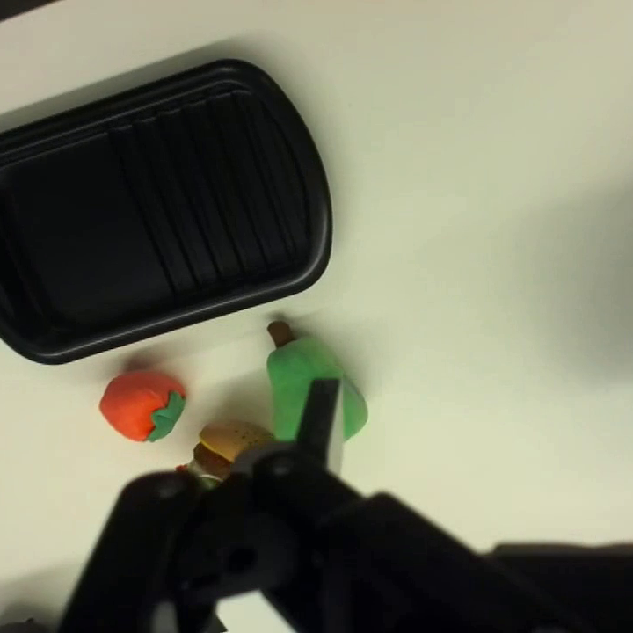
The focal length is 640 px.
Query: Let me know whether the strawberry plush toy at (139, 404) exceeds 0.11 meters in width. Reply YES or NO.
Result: NO
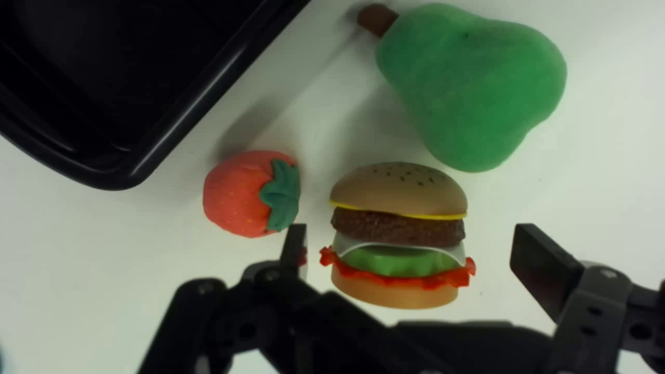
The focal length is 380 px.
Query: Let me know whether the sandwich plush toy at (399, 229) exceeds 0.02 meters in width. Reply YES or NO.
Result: YES
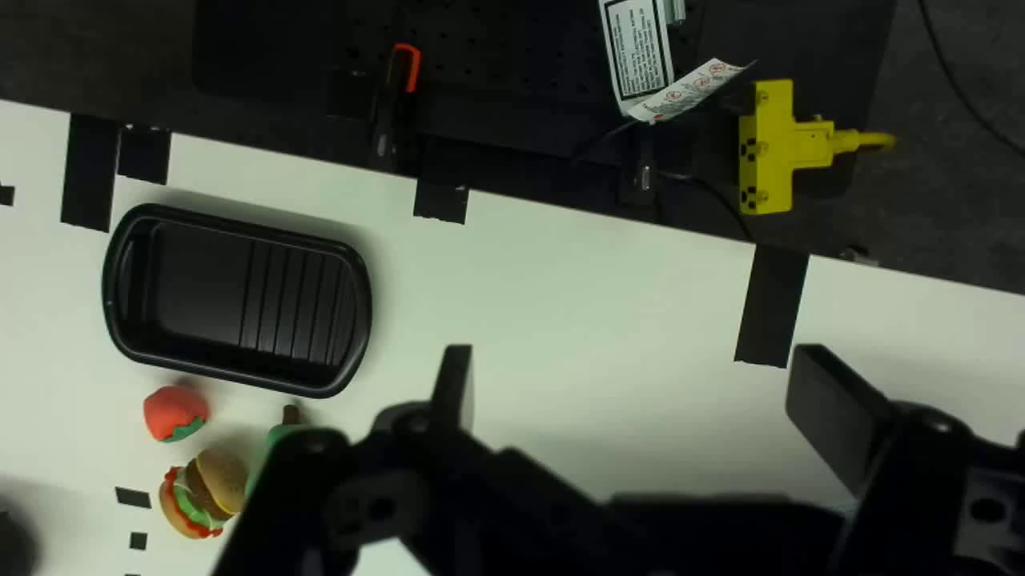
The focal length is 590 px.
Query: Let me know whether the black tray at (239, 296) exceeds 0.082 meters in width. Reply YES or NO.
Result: YES
